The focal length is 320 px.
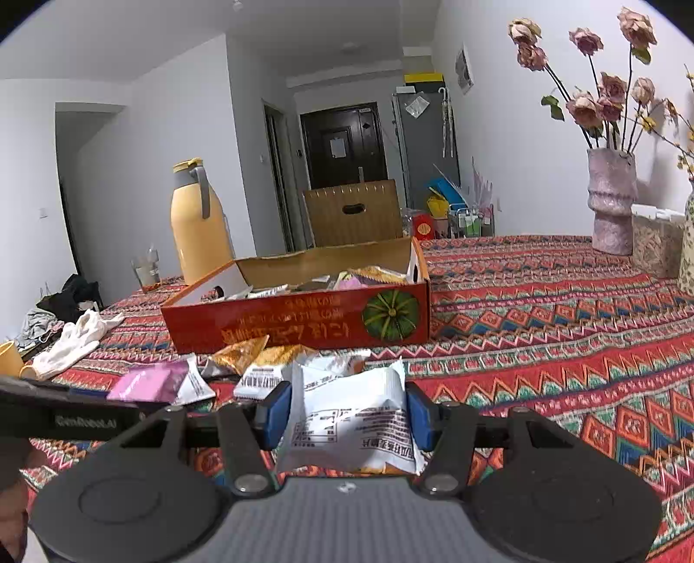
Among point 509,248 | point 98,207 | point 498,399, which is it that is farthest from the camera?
point 98,207

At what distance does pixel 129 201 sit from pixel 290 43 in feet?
8.36

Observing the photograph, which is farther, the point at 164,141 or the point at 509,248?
the point at 164,141

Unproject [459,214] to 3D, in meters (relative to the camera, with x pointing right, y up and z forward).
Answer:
(0.717, 0.636, 1.932)

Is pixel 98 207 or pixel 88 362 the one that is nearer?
pixel 88 362

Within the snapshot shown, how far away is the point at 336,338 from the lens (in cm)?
34.2

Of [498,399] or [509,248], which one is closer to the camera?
[498,399]

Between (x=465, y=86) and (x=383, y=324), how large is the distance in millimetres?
2429

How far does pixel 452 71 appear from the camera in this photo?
2089 mm

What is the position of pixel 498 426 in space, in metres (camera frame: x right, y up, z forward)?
(0.045, -0.034, 0.086)

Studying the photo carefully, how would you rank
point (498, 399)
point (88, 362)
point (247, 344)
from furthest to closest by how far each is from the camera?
point (88, 362) → point (247, 344) → point (498, 399)

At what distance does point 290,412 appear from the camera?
0.12 meters

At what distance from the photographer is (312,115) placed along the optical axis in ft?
13.91

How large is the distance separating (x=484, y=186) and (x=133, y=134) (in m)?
3.45

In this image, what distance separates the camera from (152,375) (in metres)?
0.21

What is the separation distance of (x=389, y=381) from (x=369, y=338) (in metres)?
0.21

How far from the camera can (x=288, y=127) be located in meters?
3.84

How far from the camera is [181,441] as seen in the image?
0.07m

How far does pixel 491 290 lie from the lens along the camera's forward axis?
44.0 centimetres

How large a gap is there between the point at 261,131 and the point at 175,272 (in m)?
1.80

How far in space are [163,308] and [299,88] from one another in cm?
498.9

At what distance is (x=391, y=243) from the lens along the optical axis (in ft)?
1.68

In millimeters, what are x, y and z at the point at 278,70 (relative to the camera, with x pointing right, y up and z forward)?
(-960, 3327, 3424)
